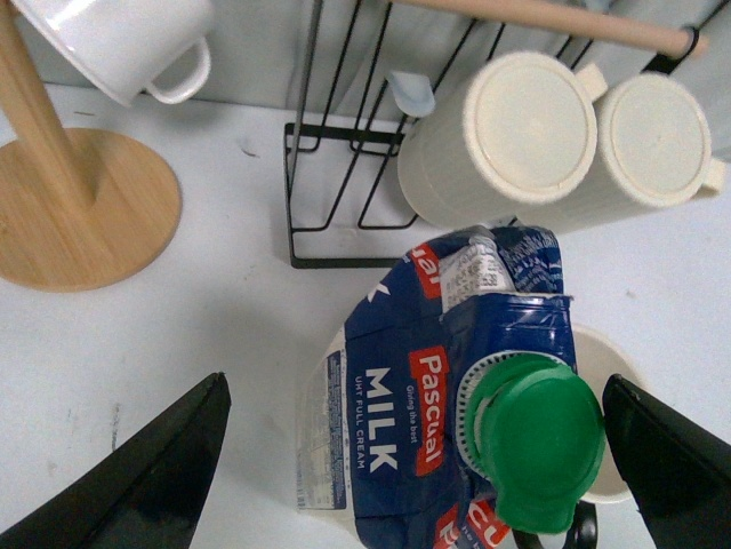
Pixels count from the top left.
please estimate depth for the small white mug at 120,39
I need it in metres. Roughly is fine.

About 0.20 metres.

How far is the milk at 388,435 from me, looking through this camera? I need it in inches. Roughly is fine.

About 5 inches.

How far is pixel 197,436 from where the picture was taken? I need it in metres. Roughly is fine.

About 0.08 metres.

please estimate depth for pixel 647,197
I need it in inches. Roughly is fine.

About 9 inches.

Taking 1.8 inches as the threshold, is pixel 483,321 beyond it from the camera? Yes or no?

Yes.

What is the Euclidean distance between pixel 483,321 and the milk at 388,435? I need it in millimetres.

About 52 millimetres.

